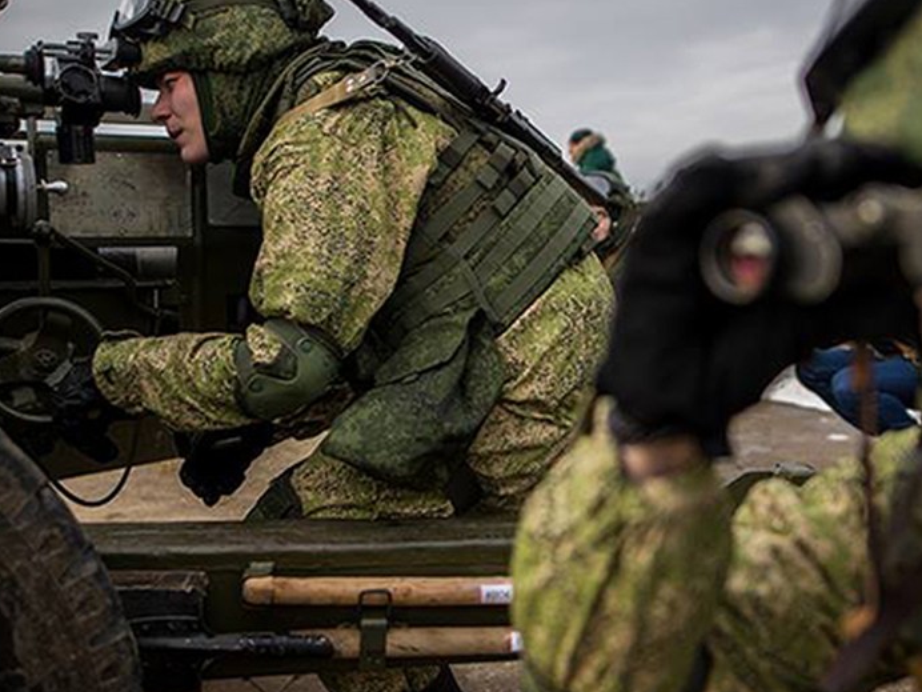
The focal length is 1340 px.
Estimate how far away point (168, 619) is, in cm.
140.4
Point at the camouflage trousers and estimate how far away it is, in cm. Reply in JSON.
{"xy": [490, 455], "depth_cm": 174.4}
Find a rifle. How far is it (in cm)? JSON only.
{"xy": [439, 62], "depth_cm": 185.0}
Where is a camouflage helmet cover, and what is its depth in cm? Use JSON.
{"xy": [235, 23], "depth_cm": 178.4}
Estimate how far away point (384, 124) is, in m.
1.621
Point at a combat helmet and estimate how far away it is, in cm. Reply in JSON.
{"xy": [220, 38], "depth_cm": 178.0}
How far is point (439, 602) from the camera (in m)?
1.436
